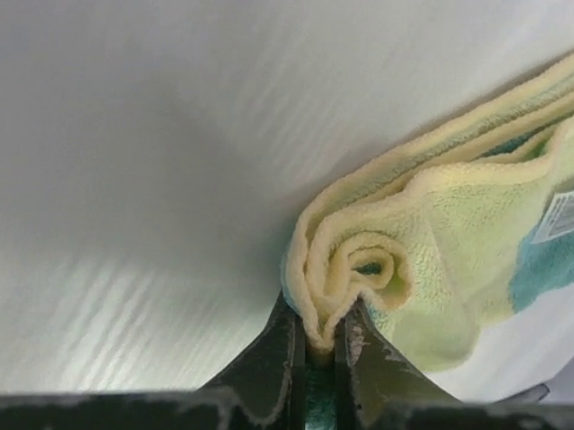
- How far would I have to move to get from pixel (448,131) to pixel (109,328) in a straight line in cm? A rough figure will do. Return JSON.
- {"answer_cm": 10}
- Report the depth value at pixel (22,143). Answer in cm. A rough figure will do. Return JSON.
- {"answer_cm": 8}
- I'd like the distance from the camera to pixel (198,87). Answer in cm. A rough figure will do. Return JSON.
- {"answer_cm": 9}
